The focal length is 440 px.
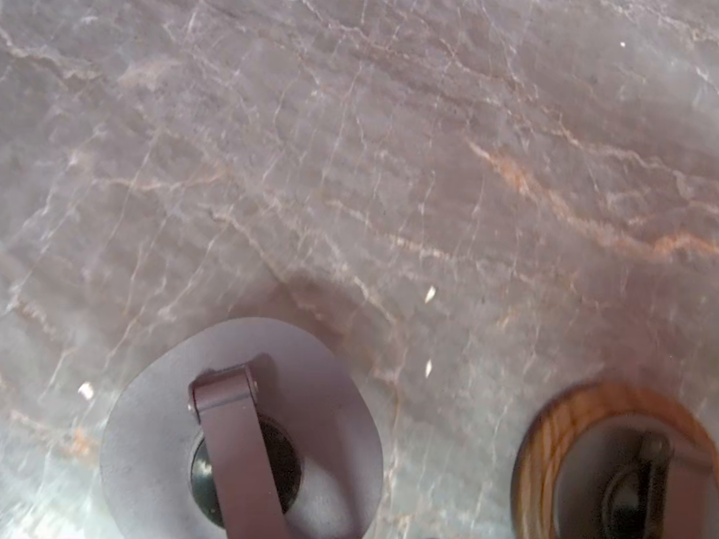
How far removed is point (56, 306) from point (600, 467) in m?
0.223

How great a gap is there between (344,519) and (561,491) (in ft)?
0.319

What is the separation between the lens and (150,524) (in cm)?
11.8

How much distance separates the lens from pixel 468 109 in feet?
0.719

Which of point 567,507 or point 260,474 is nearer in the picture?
point 260,474

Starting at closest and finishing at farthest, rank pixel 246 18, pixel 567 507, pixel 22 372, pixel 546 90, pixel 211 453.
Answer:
pixel 211 453, pixel 22 372, pixel 567 507, pixel 246 18, pixel 546 90

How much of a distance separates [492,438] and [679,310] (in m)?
0.103

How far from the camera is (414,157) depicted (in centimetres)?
20.8

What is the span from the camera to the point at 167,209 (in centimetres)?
17.6

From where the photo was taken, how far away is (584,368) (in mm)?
207

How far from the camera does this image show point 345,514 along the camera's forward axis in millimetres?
131

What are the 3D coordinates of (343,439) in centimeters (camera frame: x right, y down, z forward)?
(-0.6, 4.9, 13.4)

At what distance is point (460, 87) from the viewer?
0.220 m

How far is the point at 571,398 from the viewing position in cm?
19.7

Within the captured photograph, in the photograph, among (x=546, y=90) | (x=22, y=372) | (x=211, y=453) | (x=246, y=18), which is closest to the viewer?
(x=211, y=453)

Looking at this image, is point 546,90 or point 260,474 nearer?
point 260,474

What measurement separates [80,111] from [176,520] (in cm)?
15.5

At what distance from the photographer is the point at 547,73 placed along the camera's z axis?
233 mm

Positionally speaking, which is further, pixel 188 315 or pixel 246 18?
pixel 246 18

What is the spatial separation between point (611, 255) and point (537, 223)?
0.036m

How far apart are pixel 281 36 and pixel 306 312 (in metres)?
0.115

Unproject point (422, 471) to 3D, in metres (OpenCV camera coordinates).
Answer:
(0.024, 0.077, 0.180)

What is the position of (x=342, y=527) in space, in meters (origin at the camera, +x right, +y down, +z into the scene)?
(-0.006, 0.074, 0.130)
